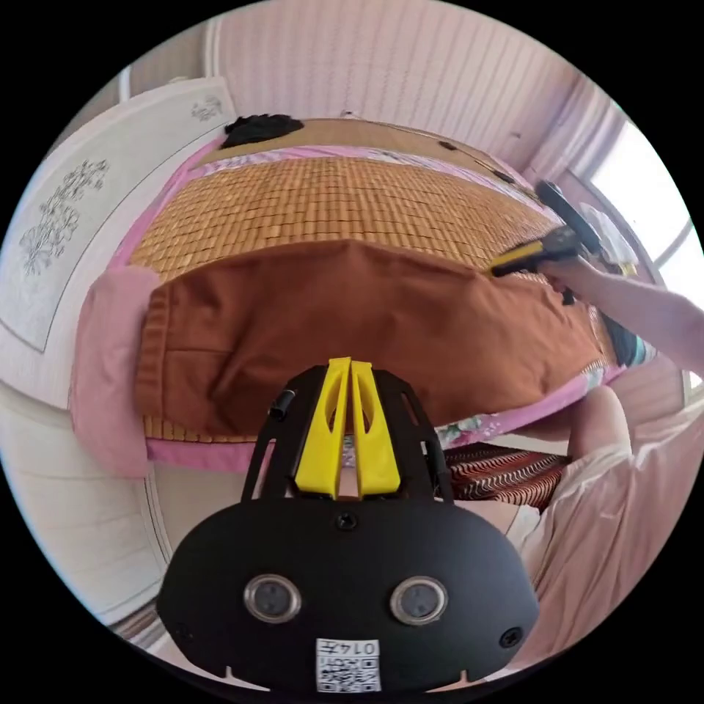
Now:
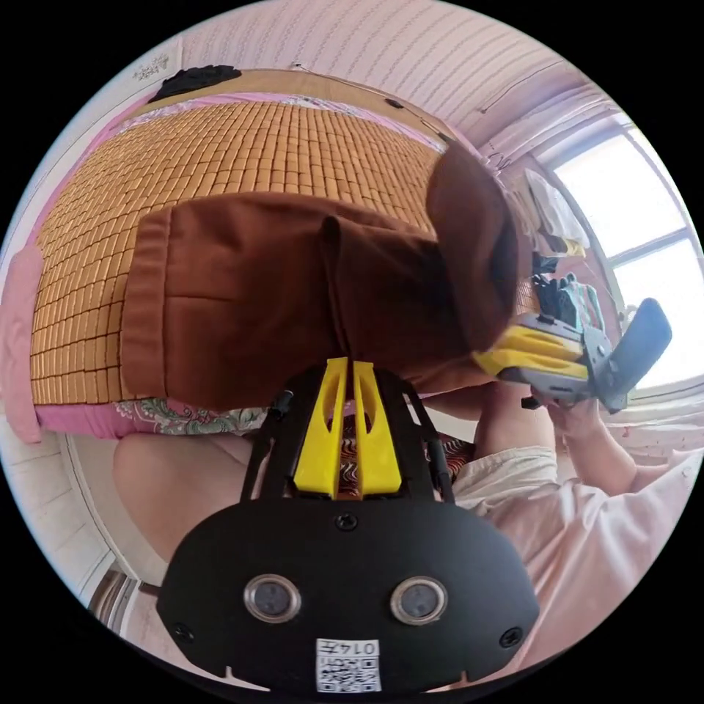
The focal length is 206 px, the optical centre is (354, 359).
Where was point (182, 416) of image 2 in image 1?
hidden
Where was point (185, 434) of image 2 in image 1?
hidden
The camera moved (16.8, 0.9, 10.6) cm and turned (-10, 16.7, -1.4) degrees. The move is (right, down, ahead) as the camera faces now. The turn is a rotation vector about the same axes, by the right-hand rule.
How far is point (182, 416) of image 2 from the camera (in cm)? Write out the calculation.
Same point in image 1: hidden, so can't triangulate
Estimated depth: about 20.7 cm
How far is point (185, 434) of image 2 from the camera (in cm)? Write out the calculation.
Same point in image 1: hidden, so can't triangulate
Estimated depth: about 22.4 cm
